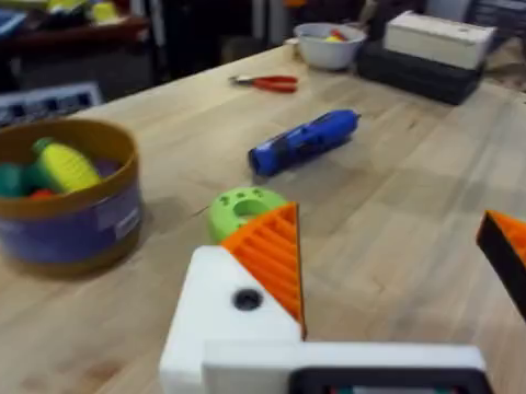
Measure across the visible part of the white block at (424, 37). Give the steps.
True span ≈ 19.9 cm
Opposite edges: (385, 30), (486, 49)
Span in the image = sqrt((486 - 385)^2 + (49 - 30)^2) = 103 px
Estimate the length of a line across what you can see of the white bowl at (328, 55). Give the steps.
True span ≈ 12.7 cm
Opposite edges: (299, 46), (359, 46)
Span in the image = 359 - 299 = 60 px
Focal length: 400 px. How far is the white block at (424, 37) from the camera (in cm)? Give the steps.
Depth = focal length * true span / span in the image = 400 * 19.9 / 103 = 77.3 cm
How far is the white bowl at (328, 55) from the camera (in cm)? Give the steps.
Depth = focal length * true span / span in the image = 400 * 12.7 / 60 = 84.7 cm
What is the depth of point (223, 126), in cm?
62.4
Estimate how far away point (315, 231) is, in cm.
43.8
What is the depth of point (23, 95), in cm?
136.6
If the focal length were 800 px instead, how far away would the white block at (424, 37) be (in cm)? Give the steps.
Depth = focal length * true span / span in the image = 800 * 19.9 / 103 = 154.6 cm
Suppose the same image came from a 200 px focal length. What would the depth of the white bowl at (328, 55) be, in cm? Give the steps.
Depth = focal length * true span / span in the image = 200 * 12.7 / 60 = 42.3 cm
